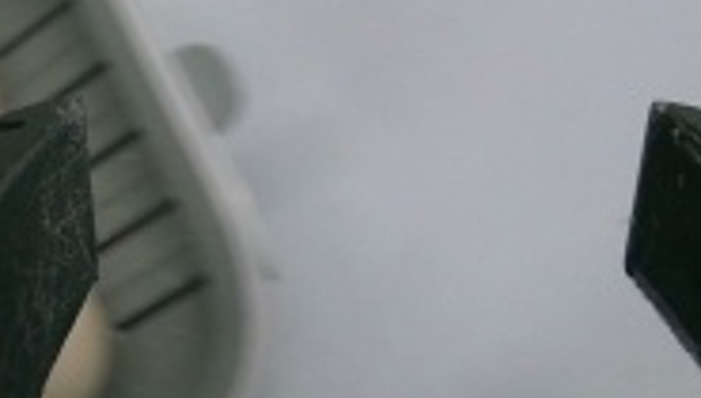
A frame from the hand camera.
1. Estimate depth: the point at (62, 47).
7.0 inches
2. How far does the point at (411, 73) lie from the point of view of this shot?
9.1 inches
3. the camera and the point at (623, 343) less than 6 inches apart? (Y/N)
N
4. Find the distance between the point at (236, 176) and the camera.
8.5 inches
